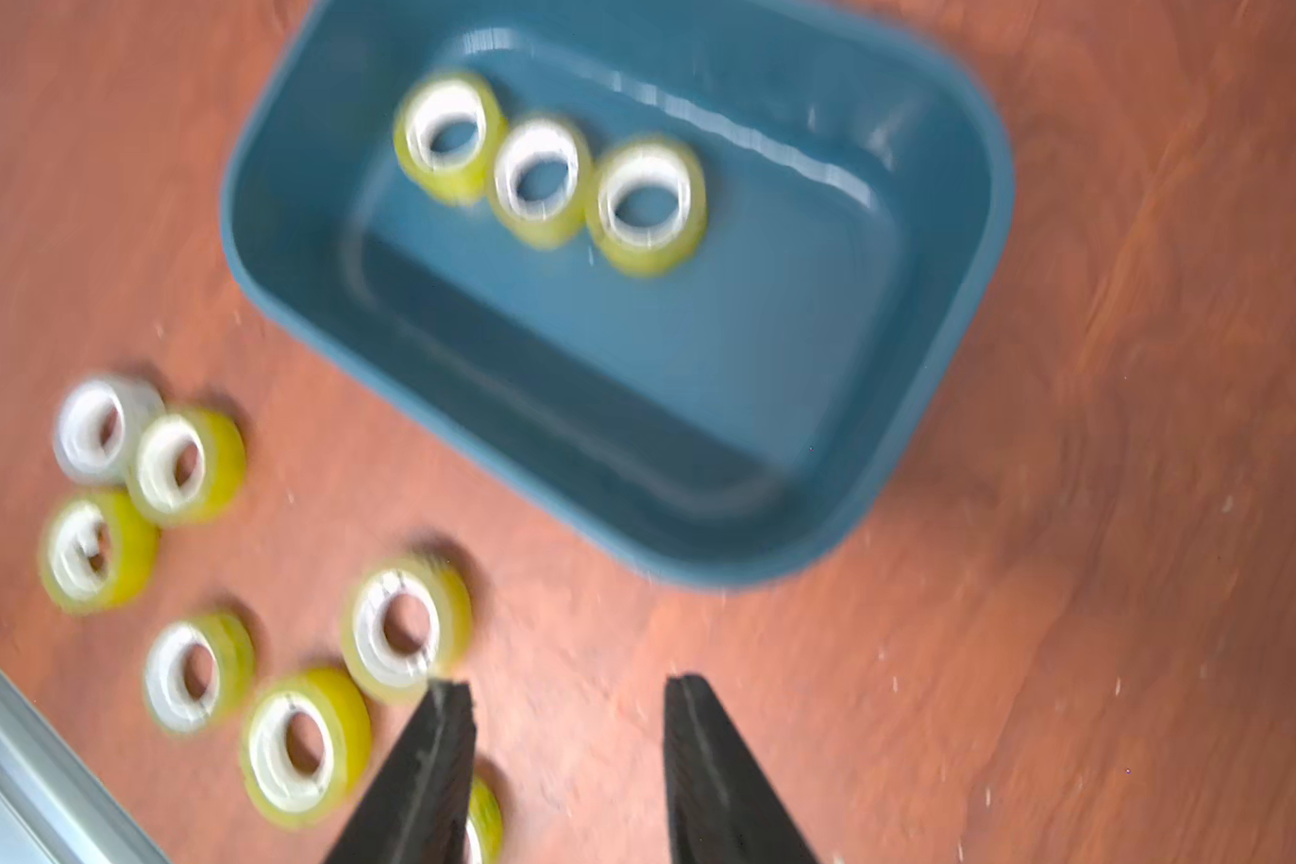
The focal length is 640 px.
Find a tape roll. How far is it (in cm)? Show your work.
Location: (454, 100)
Opposite edges: (397, 114), (496, 152)
Span in the image = sqrt((496 - 397)**2 + (152 - 114)**2) = 106 px
Physical span ~ 4.7 cm
Depth = focal length * physical span / span in the image = 640 * 4.7 / 106 = 28.4 cm
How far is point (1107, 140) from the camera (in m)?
0.228
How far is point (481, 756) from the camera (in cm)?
24.1
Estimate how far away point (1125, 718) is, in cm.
19.8
